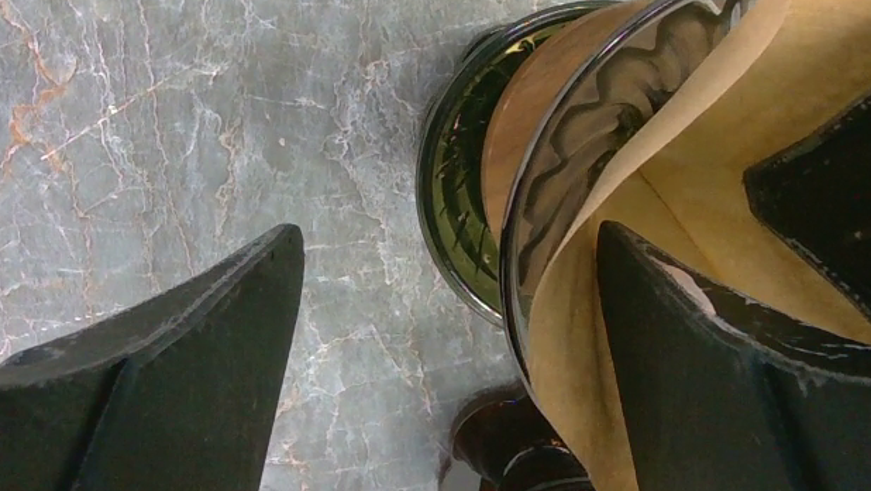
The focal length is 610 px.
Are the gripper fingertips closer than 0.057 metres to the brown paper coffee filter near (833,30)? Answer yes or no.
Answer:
no
